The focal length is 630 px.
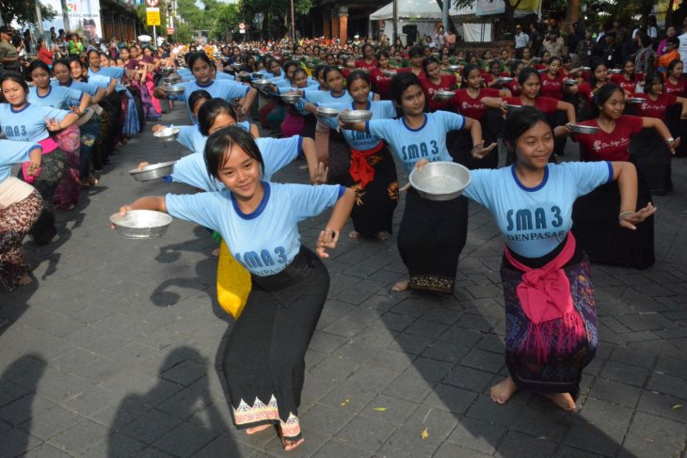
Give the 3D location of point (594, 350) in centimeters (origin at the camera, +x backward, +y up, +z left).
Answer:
(-327, -63, -129)

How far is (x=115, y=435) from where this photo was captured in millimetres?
3473

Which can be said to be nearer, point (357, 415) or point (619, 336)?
point (357, 415)

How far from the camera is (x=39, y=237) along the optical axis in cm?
678

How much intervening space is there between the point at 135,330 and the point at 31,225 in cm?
140

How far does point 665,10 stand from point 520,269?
24429mm

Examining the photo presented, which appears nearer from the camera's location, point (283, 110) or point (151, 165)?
point (151, 165)

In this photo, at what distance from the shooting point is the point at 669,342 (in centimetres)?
426

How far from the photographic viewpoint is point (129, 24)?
3073 inches

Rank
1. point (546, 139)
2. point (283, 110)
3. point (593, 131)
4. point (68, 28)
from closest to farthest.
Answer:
1. point (546, 139)
2. point (593, 131)
3. point (283, 110)
4. point (68, 28)

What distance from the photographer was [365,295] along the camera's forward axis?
17.1 ft

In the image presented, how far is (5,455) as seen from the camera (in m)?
3.35

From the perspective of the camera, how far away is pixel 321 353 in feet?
14.1

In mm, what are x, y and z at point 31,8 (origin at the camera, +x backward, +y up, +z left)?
(-26953, 9351, 13248)

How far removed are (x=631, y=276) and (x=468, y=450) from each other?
300 cm

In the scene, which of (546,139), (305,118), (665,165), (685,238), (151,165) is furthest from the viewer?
(305,118)

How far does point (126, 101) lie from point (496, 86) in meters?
7.37

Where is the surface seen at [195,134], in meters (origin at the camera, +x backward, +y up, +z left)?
(-5.35, 0.79, 1.25)

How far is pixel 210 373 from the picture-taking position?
4.07 metres

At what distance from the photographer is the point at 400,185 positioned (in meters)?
8.62

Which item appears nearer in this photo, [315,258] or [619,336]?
[315,258]

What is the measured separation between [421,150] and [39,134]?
4202 mm

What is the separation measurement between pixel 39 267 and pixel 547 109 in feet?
18.9
